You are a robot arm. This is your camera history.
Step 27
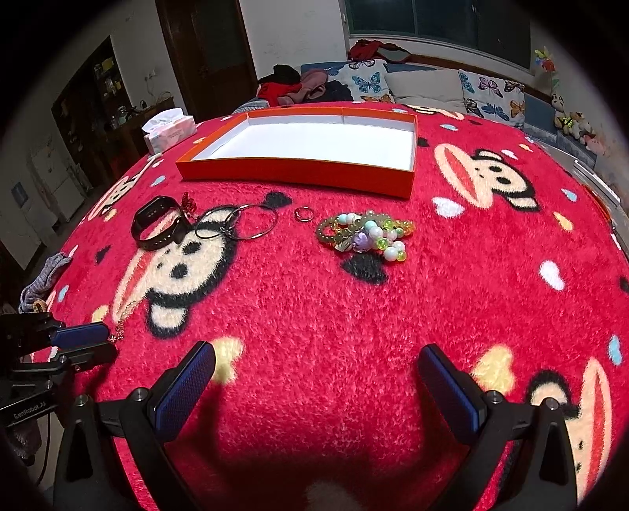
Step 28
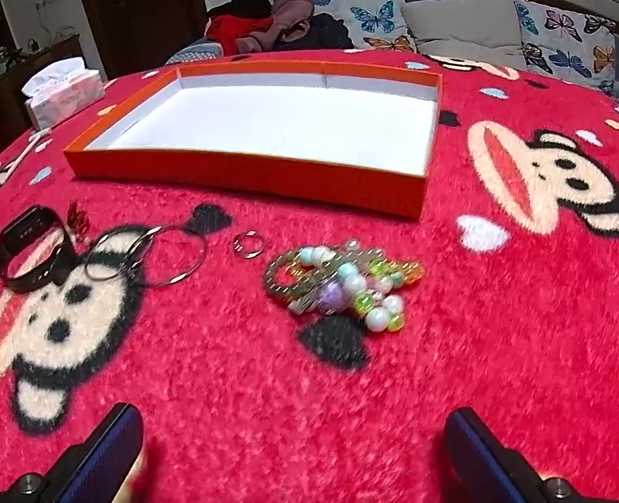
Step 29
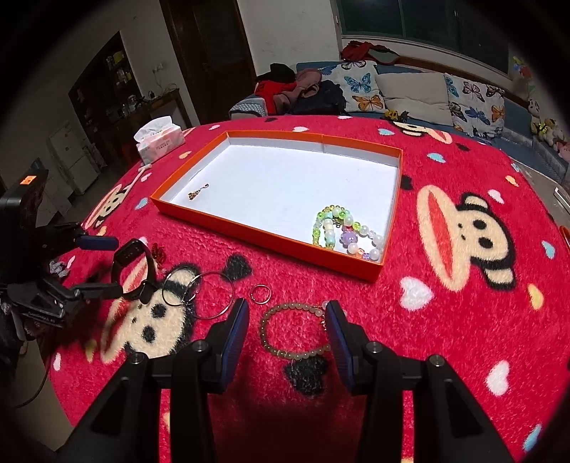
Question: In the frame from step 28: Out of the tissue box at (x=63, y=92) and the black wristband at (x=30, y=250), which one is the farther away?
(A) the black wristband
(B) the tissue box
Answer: (B) the tissue box

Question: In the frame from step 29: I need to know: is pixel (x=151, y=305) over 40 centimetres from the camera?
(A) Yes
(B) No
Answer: (B) No

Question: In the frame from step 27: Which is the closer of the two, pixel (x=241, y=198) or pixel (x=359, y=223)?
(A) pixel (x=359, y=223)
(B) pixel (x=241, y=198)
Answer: (A) pixel (x=359, y=223)

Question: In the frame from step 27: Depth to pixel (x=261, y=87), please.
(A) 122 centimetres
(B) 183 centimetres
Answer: (A) 122 centimetres

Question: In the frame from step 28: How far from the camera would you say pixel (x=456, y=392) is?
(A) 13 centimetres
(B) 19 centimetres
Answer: (A) 13 centimetres

